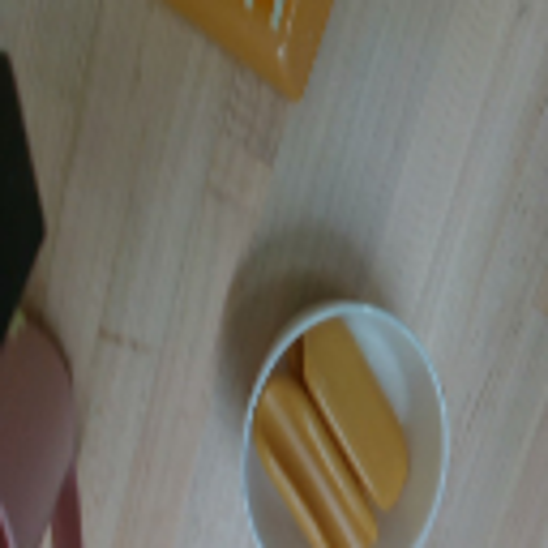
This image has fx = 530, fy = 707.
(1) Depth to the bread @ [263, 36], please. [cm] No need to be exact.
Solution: around 25 cm
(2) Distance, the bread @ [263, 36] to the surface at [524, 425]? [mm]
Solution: around 228 mm
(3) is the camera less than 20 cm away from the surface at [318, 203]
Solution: no
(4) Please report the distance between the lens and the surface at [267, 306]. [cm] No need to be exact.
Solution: around 30 cm
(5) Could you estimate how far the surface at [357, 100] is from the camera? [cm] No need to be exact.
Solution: around 29 cm
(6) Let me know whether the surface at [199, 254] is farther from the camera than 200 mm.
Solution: yes
